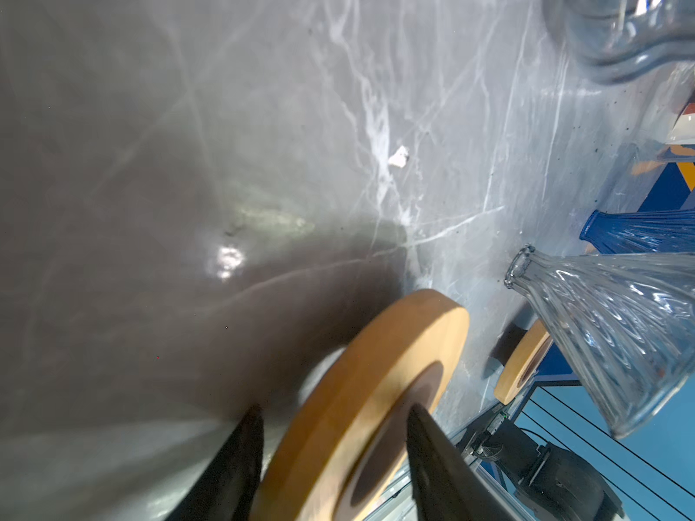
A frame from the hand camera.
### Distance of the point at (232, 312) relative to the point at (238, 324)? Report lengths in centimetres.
Roughly 0.4 centimetres.

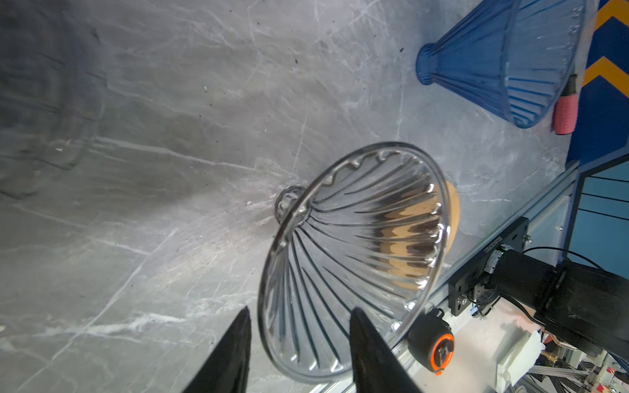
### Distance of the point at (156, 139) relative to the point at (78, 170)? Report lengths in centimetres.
Roughly 3.7 centimetres.

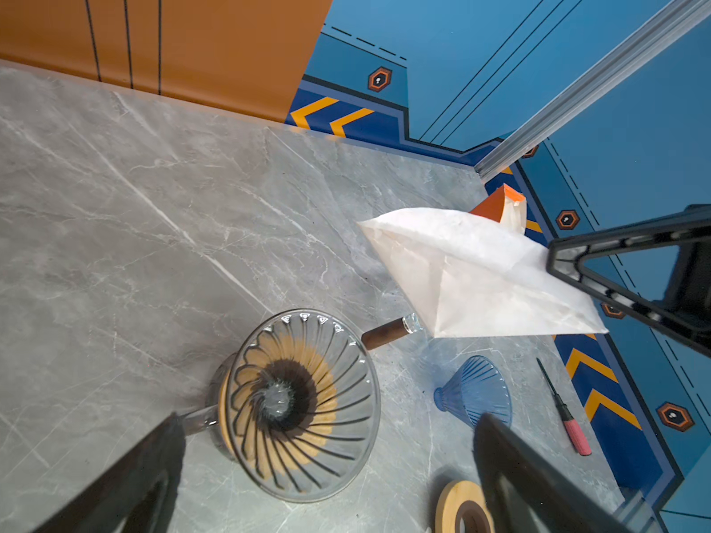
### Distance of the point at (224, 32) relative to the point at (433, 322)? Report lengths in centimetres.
Roughly 44.6 centimetres.

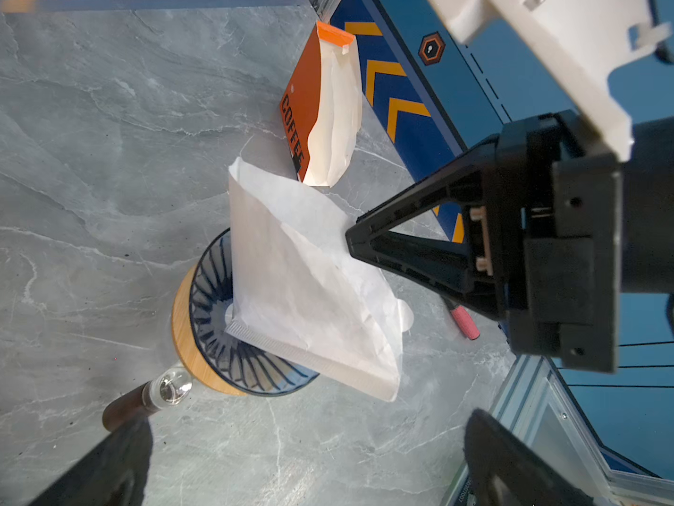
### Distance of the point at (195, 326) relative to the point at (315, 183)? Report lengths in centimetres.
Roughly 32.0 centimetres.

